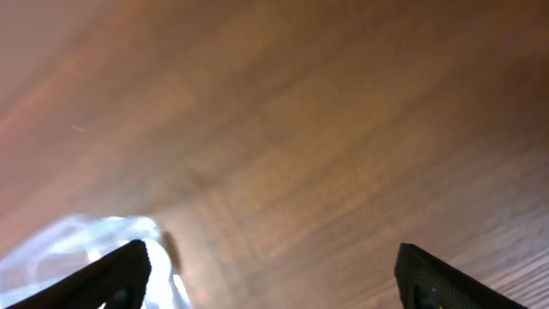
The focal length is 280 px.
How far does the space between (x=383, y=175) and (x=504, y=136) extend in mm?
112

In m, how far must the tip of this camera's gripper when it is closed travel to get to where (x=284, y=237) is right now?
0.208

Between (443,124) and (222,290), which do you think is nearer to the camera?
(443,124)

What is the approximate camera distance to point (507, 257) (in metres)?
0.245

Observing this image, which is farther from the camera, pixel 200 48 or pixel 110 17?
pixel 110 17

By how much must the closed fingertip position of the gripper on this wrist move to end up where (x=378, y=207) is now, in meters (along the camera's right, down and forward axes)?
(0.106, 0.018, 0.180)

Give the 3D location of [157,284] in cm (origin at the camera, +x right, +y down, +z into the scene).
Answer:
(-13.1, 15.0, 31.7)

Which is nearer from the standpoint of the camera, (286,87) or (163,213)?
(286,87)

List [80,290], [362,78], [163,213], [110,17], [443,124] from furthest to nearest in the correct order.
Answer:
[110,17]
[163,213]
[362,78]
[443,124]
[80,290]

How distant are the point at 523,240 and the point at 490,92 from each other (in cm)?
13.6

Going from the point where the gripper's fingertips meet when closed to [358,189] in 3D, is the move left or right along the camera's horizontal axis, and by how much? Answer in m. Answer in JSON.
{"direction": "right", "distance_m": 0.088}

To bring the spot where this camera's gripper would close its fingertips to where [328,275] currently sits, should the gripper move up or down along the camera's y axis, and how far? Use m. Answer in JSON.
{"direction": "down", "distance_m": 0.088}

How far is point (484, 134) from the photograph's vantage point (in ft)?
0.844

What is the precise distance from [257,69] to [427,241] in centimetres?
25.0

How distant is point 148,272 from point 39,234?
0.399 meters

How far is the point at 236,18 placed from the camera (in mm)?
333

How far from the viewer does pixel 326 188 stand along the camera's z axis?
0.947ft

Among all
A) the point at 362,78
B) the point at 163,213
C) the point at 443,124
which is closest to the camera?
the point at 443,124

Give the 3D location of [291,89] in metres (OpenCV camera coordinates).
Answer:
(0.021, -0.071, 0.308)

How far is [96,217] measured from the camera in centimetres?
35.7

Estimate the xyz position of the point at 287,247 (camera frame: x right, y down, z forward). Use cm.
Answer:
(1.7, 9.9, 29.3)

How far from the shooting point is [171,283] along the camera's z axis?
0.317m

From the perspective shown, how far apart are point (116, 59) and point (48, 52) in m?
0.103

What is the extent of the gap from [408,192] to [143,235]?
301 millimetres

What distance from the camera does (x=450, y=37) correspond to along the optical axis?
0.272 meters

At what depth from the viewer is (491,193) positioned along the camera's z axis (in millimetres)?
252

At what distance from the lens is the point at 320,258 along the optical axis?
28.4 cm
